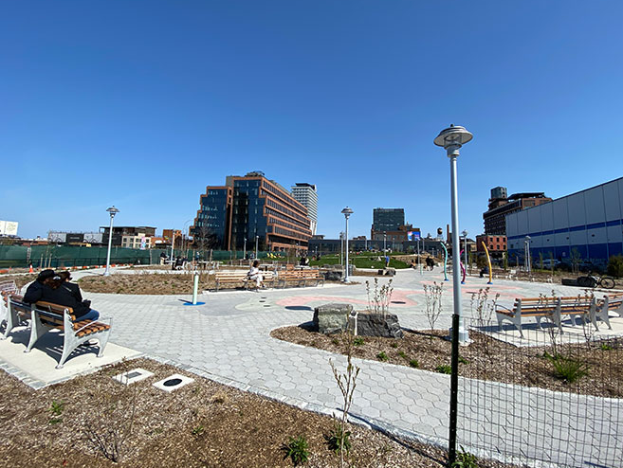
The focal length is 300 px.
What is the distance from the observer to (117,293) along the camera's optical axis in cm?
1288

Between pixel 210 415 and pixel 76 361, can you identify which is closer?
pixel 210 415

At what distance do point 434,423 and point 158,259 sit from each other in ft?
156

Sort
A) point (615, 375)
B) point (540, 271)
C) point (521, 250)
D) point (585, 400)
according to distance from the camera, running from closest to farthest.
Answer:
point (585, 400) < point (615, 375) < point (540, 271) < point (521, 250)

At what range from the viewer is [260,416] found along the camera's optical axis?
3.33 metres

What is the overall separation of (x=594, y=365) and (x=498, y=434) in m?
3.32

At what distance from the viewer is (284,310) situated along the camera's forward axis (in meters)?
9.55

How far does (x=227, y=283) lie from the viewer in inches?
574

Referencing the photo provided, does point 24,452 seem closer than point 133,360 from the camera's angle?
Yes

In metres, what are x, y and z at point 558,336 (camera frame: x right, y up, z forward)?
(5.66, -2.36, 6.83)

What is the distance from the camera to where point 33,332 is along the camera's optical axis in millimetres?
5296

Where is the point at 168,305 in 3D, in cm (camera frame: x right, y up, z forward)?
(-478, -240, 1025)

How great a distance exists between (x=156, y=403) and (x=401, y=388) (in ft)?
10.1

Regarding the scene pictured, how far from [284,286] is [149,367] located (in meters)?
10.9

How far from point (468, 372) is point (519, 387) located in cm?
66

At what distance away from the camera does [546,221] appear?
55.7 m

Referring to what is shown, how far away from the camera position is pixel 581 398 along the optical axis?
3865 mm

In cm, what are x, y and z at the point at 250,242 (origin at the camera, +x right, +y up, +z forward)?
(-1600, -220, 8000)

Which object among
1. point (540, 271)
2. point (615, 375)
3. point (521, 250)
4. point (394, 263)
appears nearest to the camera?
point (615, 375)

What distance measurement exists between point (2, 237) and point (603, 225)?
116507 mm

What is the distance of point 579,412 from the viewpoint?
3535mm

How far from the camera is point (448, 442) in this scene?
117 inches

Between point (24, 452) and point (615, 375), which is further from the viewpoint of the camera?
point (615, 375)
